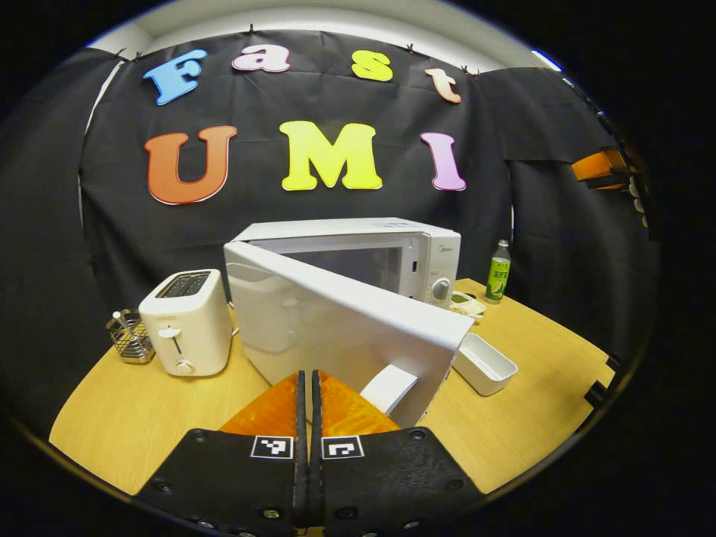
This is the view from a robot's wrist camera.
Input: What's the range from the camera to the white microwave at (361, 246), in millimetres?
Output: Approximately 382 millimetres.
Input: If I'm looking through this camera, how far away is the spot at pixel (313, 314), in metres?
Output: Looks like 0.170 metres.
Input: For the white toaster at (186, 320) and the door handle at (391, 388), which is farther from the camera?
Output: The more distant is the white toaster.
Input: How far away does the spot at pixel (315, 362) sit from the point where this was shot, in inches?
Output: That's 7.2 inches.
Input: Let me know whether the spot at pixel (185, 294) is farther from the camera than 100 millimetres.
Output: yes
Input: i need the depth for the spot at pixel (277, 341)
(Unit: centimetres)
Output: The camera is 22.8 centimetres from the spot at pixel (277, 341).
